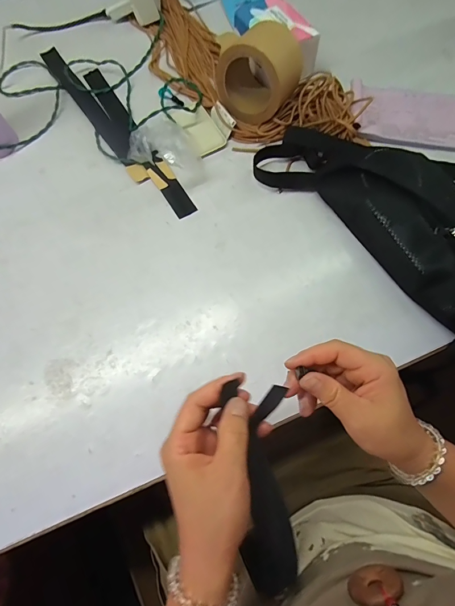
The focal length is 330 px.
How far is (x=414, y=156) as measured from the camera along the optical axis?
17.58 inches

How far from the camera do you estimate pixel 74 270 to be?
0.442 metres

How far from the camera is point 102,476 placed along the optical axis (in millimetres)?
357

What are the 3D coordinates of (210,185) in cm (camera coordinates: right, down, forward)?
(-2.6, -17.5, 48.8)

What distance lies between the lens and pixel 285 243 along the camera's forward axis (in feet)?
1.466

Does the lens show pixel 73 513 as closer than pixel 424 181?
Yes

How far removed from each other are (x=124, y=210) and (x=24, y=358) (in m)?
0.237

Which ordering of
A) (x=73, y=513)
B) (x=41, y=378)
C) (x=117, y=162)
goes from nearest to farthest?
1. (x=73, y=513)
2. (x=41, y=378)
3. (x=117, y=162)

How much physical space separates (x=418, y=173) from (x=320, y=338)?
0.264 meters

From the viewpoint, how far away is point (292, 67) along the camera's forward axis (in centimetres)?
46.4

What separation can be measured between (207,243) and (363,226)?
212 millimetres

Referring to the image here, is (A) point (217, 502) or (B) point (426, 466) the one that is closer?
(A) point (217, 502)

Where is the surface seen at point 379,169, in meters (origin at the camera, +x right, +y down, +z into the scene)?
(0.196, -0.173, 0.424)

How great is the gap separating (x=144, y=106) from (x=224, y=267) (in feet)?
1.048

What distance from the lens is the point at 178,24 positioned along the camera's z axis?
0.595 m

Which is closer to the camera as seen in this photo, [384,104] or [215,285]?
[215,285]

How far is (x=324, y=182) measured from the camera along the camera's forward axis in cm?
46.6

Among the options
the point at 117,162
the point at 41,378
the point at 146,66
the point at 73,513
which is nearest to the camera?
the point at 73,513

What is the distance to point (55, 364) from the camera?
401mm

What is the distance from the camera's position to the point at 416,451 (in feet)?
0.866

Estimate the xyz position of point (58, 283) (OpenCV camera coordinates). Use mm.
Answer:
(-224, -26, 437)

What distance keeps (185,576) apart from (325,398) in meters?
0.163

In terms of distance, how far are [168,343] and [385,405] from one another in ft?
0.817
